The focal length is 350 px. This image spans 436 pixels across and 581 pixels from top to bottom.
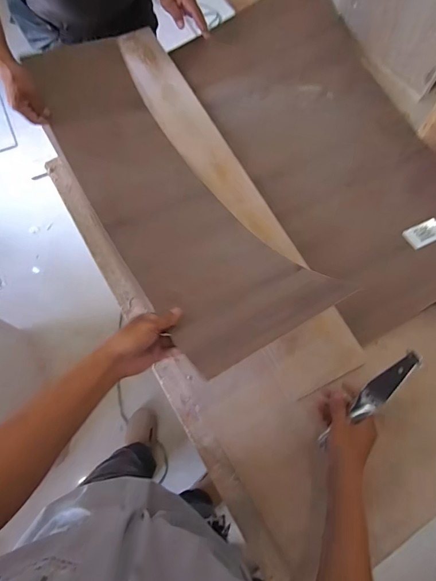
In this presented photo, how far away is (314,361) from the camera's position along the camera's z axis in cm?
63.4

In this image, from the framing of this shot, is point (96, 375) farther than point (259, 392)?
No

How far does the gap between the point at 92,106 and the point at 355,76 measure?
64.5cm

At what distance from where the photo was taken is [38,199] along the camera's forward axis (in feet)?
5.445

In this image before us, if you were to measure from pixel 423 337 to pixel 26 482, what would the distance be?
0.674 m

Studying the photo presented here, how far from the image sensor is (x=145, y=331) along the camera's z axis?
0.477m

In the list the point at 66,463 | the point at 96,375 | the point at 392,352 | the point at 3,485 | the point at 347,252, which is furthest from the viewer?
the point at 66,463

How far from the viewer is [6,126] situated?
176.2cm

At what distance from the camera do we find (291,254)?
73.1 cm

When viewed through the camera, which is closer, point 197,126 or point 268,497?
point 268,497

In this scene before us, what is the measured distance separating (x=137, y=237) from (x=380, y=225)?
0.520 metres

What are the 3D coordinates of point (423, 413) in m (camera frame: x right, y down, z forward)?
(0.367, 0.220, 0.628)

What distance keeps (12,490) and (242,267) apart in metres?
0.425

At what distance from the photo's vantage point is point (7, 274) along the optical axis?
59.69 inches

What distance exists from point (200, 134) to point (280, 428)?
0.678 metres

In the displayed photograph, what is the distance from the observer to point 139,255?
62.5cm

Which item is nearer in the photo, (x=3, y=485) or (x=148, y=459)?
(x=3, y=485)

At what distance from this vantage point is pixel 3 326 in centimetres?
120.5

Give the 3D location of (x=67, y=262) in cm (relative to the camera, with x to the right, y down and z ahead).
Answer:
(-69.4, -12.8, 162.2)

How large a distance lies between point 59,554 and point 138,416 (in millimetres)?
1102

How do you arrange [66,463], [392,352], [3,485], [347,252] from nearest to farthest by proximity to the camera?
[3,485] → [392,352] → [347,252] → [66,463]

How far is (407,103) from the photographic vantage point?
0.909 meters

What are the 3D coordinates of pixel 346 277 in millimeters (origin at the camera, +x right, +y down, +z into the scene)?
(283, -30, 778)
